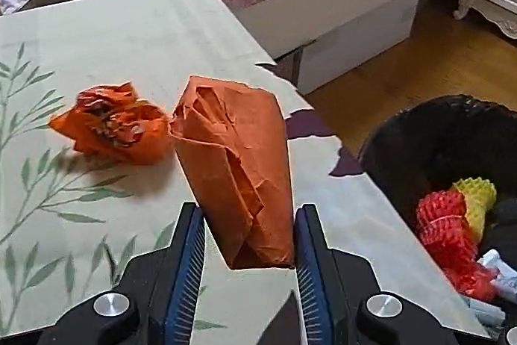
From this vantage point, how far off is the orange wrapper at pixel (226,127)?
11.8 cm
What does the orange wrapper at pixel (226,127) measure across?
2.7 cm
How far does the orange wrapper at pixel (226,127) extend at its longest?
5.0 cm
